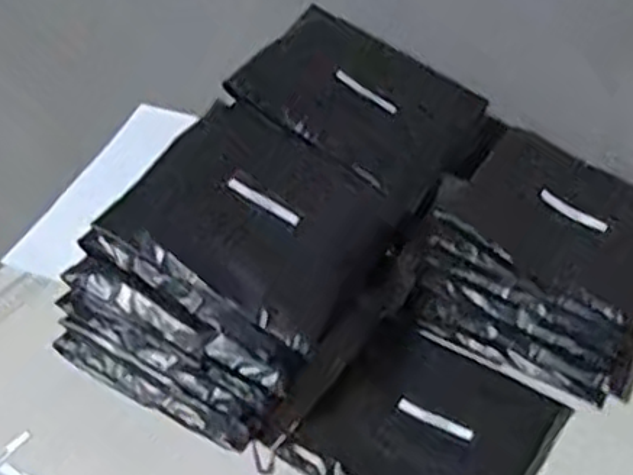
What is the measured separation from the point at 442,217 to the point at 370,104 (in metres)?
0.092

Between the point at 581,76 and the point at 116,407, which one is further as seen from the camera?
the point at 581,76

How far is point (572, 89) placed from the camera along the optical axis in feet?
2.149

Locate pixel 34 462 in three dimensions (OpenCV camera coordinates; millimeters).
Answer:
(-156, 124, 470)

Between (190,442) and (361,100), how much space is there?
245 millimetres

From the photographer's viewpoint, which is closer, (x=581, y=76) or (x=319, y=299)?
(x=319, y=299)

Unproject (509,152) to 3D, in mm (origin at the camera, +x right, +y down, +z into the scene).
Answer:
(126, -55, 586)

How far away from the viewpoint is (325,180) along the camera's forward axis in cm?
51.8

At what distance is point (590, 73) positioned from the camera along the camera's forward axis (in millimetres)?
647

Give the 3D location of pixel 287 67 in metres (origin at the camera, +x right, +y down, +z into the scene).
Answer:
(-0.019, -0.108, 0.568)

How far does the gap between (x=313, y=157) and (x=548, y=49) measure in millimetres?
240

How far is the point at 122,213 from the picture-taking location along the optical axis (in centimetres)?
45.3

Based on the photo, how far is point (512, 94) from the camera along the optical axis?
687 mm

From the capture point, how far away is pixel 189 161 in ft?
1.606

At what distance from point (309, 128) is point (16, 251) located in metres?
0.228

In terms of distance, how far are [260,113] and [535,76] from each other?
0.249m

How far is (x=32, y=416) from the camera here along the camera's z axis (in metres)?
0.490

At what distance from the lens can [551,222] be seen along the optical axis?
55.4cm

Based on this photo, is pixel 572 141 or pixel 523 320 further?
pixel 572 141

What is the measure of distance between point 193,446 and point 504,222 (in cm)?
23.4

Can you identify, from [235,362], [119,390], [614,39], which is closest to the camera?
[235,362]

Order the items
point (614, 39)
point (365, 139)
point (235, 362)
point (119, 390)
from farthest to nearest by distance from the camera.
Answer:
1. point (614, 39)
2. point (365, 139)
3. point (119, 390)
4. point (235, 362)

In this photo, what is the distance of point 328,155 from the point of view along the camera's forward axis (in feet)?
1.752
